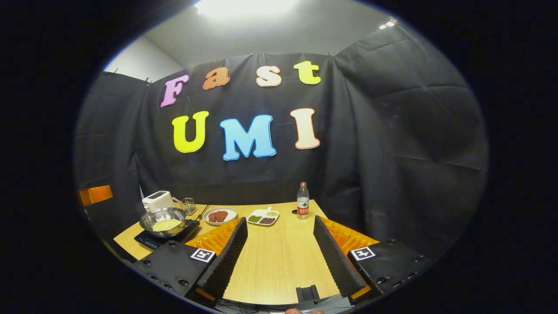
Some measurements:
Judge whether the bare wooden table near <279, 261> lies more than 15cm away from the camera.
Yes
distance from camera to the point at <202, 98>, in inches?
32.5
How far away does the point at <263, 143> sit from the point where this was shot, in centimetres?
89.9
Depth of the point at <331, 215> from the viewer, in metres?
0.941
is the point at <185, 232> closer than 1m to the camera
Yes
